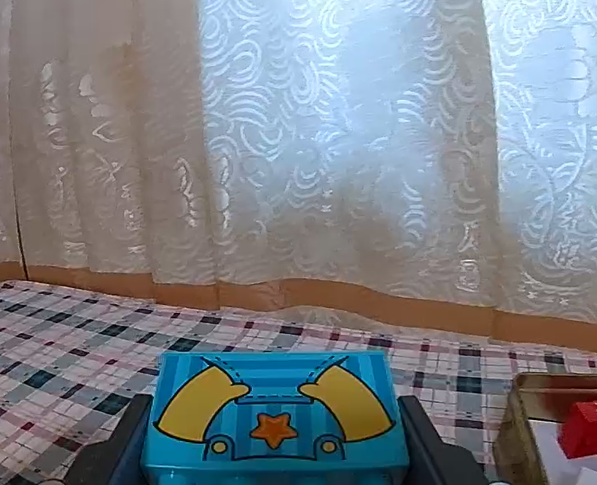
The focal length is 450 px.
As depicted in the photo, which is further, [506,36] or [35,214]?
[35,214]

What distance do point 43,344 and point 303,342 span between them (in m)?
0.256

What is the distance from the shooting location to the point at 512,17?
322 millimetres

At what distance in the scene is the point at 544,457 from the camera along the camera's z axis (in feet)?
0.736

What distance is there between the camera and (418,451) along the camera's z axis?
0.289 feet

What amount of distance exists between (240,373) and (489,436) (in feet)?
0.769

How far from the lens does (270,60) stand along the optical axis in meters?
0.397

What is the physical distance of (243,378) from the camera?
0.367 feet

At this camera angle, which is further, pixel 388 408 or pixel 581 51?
pixel 581 51

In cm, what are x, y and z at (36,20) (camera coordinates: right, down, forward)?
(-31.6, -28.6, 43.6)

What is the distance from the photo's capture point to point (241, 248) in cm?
44.6

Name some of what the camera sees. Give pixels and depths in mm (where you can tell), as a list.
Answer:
- gold tin [531, 419]
- blue brick [277, 430]: 98 mm

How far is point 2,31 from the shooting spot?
0.453 metres

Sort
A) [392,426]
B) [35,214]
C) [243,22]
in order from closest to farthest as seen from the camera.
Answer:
[392,426], [243,22], [35,214]

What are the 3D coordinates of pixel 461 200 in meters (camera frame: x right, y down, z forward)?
(0.142, -0.038, 0.372)

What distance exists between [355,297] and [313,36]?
0.264 metres

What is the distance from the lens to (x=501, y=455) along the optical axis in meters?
0.230

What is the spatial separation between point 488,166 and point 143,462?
0.355 metres
